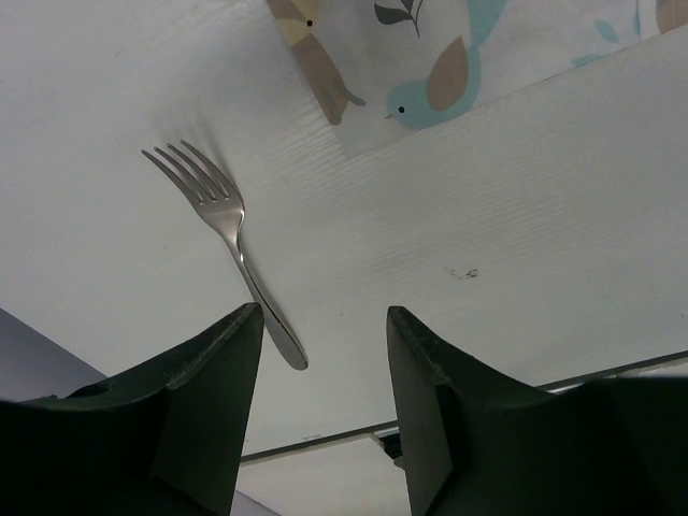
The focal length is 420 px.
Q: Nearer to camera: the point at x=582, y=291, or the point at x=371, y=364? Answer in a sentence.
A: Comparing the point at x=582, y=291 and the point at x=371, y=364, the smaller distance from the camera belongs to the point at x=582, y=291.
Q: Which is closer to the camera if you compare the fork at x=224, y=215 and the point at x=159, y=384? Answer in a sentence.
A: Of the fork at x=224, y=215 and the point at x=159, y=384, nearest the camera position is the point at x=159, y=384.
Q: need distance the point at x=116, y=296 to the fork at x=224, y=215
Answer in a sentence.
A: The straight-line distance between the point at x=116, y=296 and the fork at x=224, y=215 is 10.3 centimetres.
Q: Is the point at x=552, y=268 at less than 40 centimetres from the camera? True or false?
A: True.
